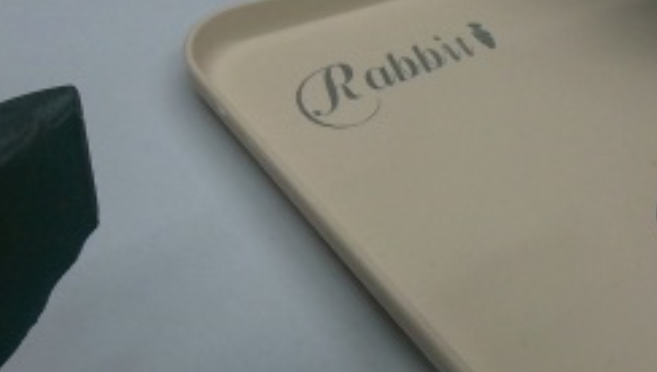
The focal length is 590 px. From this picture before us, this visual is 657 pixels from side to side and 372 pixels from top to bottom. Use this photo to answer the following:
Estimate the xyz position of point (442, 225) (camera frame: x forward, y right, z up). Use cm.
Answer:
(16.7, 3.2, -1.1)

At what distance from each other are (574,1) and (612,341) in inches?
7.50

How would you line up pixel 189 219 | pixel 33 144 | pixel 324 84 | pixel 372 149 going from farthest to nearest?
1. pixel 324 84
2. pixel 372 149
3. pixel 189 219
4. pixel 33 144

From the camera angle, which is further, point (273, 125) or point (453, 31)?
point (453, 31)

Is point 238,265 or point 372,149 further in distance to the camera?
point 372,149

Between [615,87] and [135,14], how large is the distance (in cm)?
19.4

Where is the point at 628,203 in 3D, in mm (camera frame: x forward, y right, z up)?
(181, 93, -5)

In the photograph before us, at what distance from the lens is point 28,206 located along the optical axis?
0.069m

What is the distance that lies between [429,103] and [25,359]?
14.3cm

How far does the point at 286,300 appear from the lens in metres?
0.147

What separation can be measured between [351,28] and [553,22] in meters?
0.096

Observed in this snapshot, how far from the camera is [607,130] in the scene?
206mm

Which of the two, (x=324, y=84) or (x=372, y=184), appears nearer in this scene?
(x=372, y=184)

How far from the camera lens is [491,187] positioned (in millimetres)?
180

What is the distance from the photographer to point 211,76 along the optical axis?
0.202 meters

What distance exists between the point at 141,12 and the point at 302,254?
136 millimetres

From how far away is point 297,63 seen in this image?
0.215m

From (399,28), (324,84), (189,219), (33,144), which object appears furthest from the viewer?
(399,28)

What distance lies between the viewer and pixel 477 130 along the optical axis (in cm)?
19.8

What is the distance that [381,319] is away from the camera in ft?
0.476

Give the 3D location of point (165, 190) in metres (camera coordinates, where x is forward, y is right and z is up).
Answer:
(0.167, -0.046, -0.001)

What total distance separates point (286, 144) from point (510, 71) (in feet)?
0.328

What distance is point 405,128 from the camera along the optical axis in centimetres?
19.6
